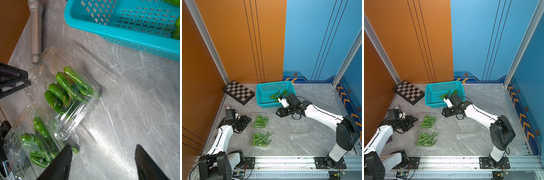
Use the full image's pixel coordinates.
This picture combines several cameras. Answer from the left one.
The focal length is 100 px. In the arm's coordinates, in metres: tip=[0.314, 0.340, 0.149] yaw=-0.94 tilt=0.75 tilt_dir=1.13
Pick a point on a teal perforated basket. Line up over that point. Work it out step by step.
Teal perforated basket: at (150, 43)
Going straight down, the gripper lands at: (129, 128)
Gap right in the image ~ 0.047 m
Gap up in the image ~ 0.105 m
Image right, in the arm's axes = (cos(yaw), sin(yaw)) = (cos(-0.94), sin(-0.94)) = (0.590, -0.808)
Image up, in the arm's axes = (-sin(yaw), cos(yaw)) = (0.808, 0.590)
Move = gap right * image right + gap up * image up = 0.047 * (0.590, -0.808) + 0.105 * (0.808, 0.590) = (0.113, 0.024) m
Target = tip + move = (0.314, 0.340) + (0.113, 0.024) = (0.427, 0.364) m
Distance to move = sqrt(0.113**2 + 0.024**2) = 0.116 m
Lined up before moving (within 0.02 m)? 0.116 >= 0.02, so no
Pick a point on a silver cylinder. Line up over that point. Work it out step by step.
Silver cylinder: at (36, 32)
Going straight down, the gripper lands at: (129, 128)
Gap right in the image ~ -0.287 m
Gap up in the image ~ 0.272 m
Image right, in the arm's axes = (cos(yaw), sin(yaw)) = (cos(-0.94), sin(-0.94)) = (0.590, -0.808)
Image up, in the arm's axes = (-sin(yaw), cos(yaw)) = (0.808, 0.590)
Move = gap right * image right + gap up * image up = -0.287 * (0.590, -0.808) + 0.272 * (0.808, 0.590) = (0.050, 0.392) m
Target = tip + move = (0.314, 0.340) + (0.050, 0.392) = (0.364, 0.732) m
Distance to move = sqrt(0.050**2 + 0.392**2) = 0.395 m
Lined up before moving (within 0.02 m)? 0.395 >= 0.02, so no
